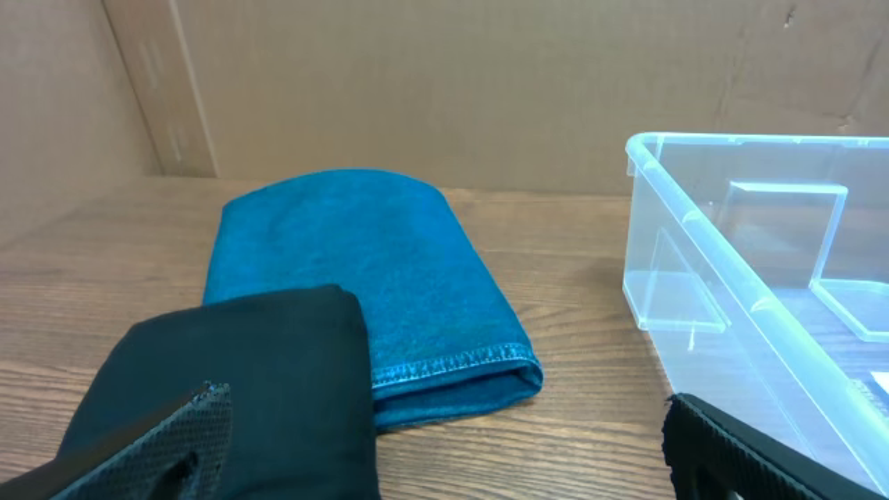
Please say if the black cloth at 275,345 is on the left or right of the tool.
Left.
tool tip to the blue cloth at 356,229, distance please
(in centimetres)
32 cm.
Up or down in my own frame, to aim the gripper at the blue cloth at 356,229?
Down.
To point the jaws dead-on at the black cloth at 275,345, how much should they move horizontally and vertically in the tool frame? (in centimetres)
9 cm to the left; 8 cm down.
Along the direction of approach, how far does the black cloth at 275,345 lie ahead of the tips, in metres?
0.12 m.
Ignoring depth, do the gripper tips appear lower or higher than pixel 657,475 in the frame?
Higher.
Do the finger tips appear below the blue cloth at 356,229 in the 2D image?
Yes.
